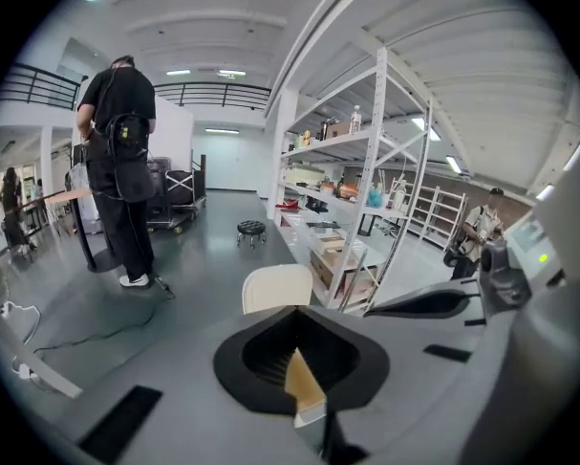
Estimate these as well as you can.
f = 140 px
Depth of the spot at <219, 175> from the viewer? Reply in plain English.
In camera coordinates, the spot at <219, 175> has a depth of 490 centimeters.

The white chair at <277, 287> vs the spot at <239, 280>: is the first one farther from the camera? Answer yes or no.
no

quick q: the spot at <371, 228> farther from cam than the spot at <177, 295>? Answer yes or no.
yes

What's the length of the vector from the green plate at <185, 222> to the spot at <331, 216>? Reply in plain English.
I can't answer that: there isn't a green plate in the photo.

